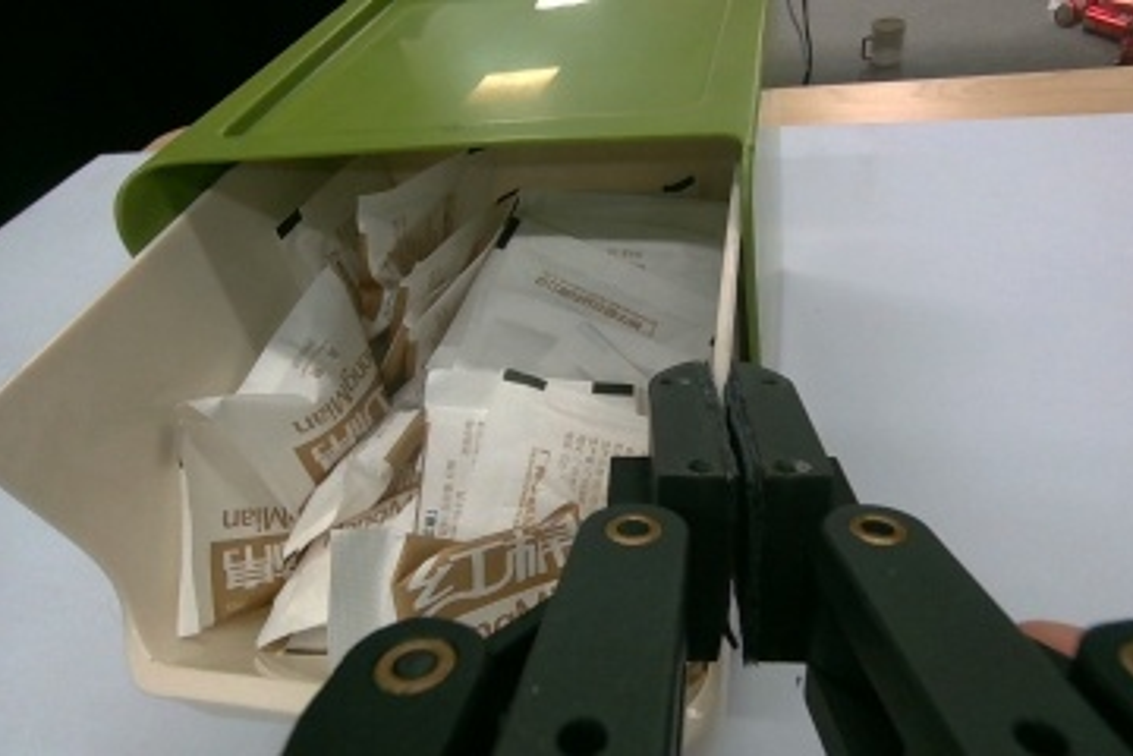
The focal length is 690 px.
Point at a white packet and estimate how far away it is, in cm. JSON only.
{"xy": [265, 436], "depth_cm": 17.1}
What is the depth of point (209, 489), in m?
0.17
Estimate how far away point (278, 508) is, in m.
0.18
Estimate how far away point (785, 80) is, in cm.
168.7
